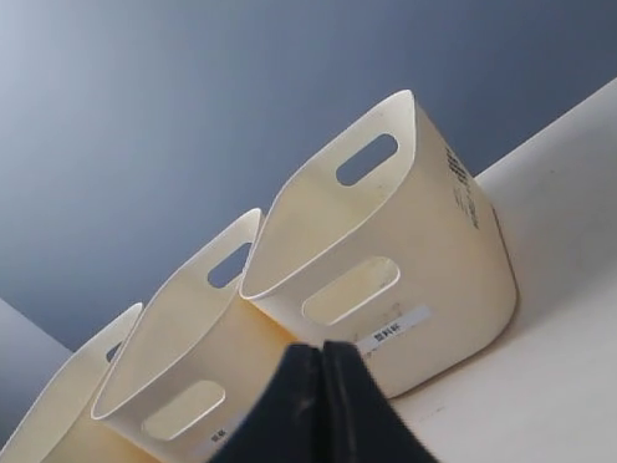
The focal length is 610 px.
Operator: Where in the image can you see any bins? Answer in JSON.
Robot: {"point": [396, 250]}
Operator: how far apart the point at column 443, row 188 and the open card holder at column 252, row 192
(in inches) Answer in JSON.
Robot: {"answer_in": null}
